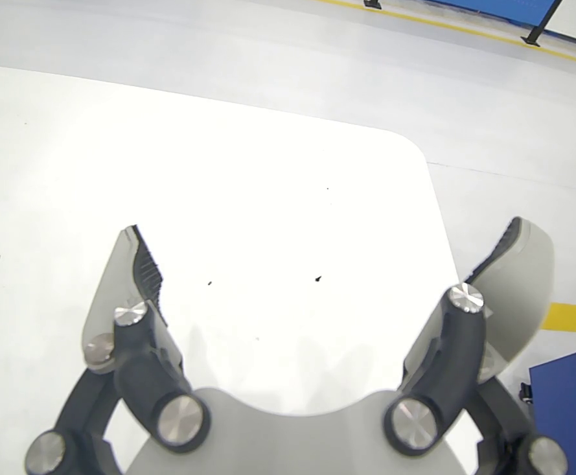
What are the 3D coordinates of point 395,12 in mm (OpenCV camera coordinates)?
(842, -1791, 2226)

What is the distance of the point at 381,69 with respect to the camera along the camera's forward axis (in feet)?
5.585

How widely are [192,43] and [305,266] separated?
70.88 inches

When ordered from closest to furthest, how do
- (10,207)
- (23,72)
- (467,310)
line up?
(467,310)
(10,207)
(23,72)

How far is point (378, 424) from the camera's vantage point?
2.31 inches

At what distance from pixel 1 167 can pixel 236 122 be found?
0.243 m

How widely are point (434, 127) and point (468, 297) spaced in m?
1.635

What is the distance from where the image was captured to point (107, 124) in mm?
358

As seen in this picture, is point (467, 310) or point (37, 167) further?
point (37, 167)

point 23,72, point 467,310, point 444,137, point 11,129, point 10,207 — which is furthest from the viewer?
point 444,137

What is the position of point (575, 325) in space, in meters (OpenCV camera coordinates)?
(0.987, 0.312, 0.983)

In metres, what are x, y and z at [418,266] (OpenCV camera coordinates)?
(0.125, 0.029, 0.296)

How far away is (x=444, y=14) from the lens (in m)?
2.267

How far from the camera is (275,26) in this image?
1.824 meters

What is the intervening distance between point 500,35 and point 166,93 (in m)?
3.097

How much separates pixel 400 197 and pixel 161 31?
1.919m

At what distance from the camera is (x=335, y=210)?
0.324 m

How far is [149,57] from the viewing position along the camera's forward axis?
150.3 centimetres

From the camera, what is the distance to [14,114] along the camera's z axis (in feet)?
1.147

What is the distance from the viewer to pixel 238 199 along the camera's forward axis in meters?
0.318

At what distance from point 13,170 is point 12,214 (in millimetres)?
58

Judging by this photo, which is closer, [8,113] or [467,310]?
[467,310]

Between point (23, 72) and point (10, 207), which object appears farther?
point (23, 72)
